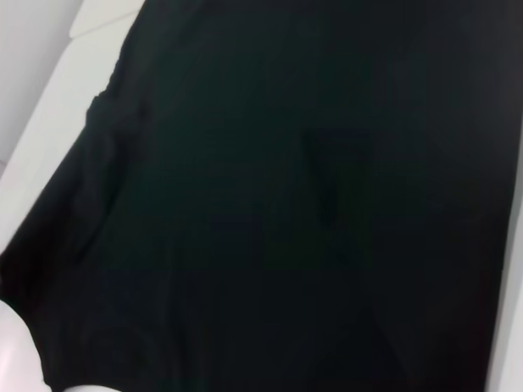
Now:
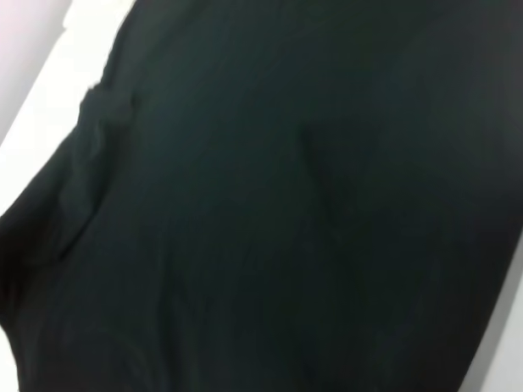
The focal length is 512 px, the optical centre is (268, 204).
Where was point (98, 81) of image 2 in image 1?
[104, 89]
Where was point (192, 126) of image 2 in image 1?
[195, 134]
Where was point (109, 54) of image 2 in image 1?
[116, 63]
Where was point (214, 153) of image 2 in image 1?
[216, 160]
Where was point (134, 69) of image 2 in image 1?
[139, 79]
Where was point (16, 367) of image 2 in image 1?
[40, 359]
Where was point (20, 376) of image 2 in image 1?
[44, 367]
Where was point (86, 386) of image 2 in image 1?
[106, 375]
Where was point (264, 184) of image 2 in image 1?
[261, 188]
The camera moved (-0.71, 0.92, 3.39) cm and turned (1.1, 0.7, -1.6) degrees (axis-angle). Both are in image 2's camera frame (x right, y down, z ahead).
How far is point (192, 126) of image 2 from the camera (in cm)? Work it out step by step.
Same point in image 1: (195, 134)
Lens distortion: small
Without the rotation = (195, 134) rotated by (-1.1, -0.7, 1.6) degrees = (191, 142)
Parallax in y = 142 - 126 = 16 px
Pixels from centre = 142 - 204 = -62 px
Depth = (focal length × move down - pixels from centre × move ahead) / parallax = (512 × 0.92 - (-62) × 3.39) / 16 = (471.04 - (-210.18)) / 16 = 681.22 / 16 = 42.6 cm
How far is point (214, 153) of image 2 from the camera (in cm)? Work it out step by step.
Same point in image 1: (216, 160)
Lens distortion: small
Without the rotation = (216, 160) rotated by (-1.1, -0.7, 1.6) degrees = (211, 168)
Parallax in y = 168 - 153 = 15 px
Pixels from centre = 168 - 204 = -36 px
Depth = (focal length × move down - pixels from centre × move ahead) / parallax = (512 × 0.92 - (-36) × 3.39) / 15 = (471.04 - (-122.04)) / 15 = 593.08 / 15 = 39.5 cm
